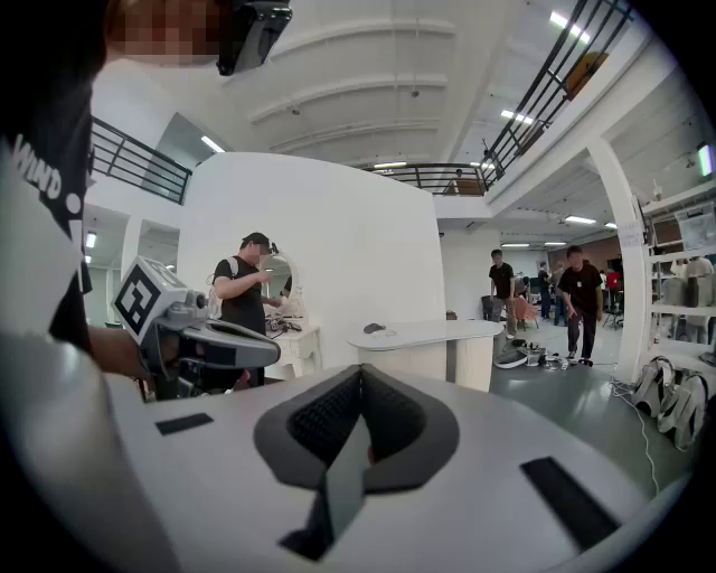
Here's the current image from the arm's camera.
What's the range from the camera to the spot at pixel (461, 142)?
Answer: 3680 millimeters.
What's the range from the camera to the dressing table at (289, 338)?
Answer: 1239 millimeters.
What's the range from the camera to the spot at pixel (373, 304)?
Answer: 1611 millimeters.
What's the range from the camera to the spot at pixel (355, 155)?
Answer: 5685 millimeters.
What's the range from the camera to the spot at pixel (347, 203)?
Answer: 1697 millimeters.
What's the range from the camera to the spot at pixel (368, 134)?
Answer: 4658 millimeters.
